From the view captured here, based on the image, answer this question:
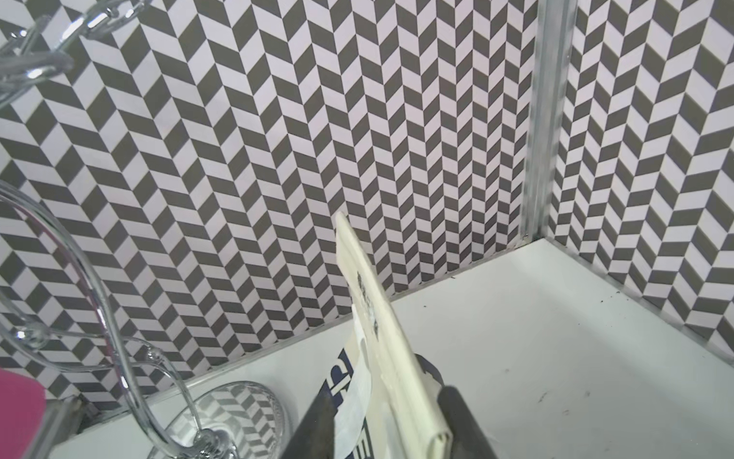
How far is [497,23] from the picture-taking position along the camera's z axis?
379 mm

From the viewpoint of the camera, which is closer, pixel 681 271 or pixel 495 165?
pixel 681 271

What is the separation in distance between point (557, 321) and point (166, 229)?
19.03 inches

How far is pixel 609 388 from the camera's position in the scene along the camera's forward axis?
343mm

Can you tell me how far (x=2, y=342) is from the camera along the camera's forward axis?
0.364 m

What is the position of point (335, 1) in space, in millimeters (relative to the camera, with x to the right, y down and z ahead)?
(-31, -213, 318)

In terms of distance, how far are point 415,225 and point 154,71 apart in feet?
1.145

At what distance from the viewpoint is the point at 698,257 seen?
34.8cm

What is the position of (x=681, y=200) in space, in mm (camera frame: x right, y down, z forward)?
(336, -30, 345)

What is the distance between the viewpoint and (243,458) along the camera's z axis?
1.015 ft

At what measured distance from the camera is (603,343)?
386mm

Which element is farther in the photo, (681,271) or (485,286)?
(485,286)

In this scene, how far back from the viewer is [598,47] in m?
0.377

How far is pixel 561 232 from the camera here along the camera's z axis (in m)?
0.515

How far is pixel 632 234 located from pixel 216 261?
519 mm

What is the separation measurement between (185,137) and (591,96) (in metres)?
0.478

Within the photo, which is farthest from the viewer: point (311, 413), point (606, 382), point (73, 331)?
point (73, 331)

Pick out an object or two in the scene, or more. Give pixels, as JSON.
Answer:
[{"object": "bag", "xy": [378, 368]}, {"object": "chrome wire stand", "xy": [27, 267]}]
